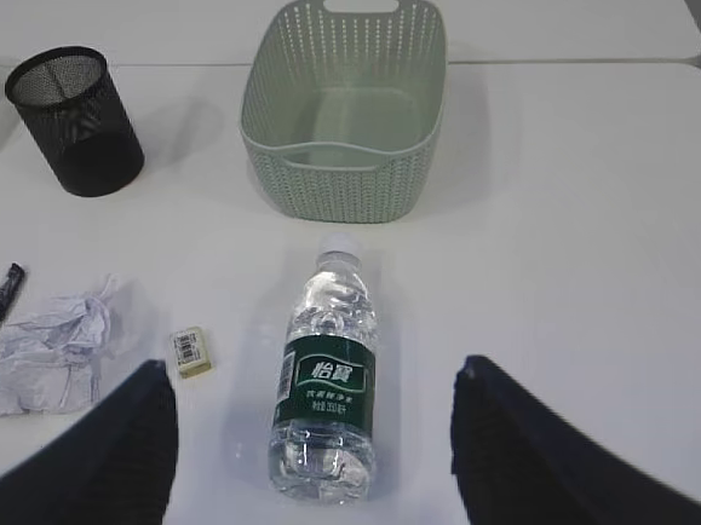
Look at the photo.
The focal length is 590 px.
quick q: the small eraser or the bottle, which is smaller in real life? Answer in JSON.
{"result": "small eraser"}
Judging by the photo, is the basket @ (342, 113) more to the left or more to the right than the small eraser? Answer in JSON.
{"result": "right"}
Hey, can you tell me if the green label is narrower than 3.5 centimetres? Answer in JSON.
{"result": false}
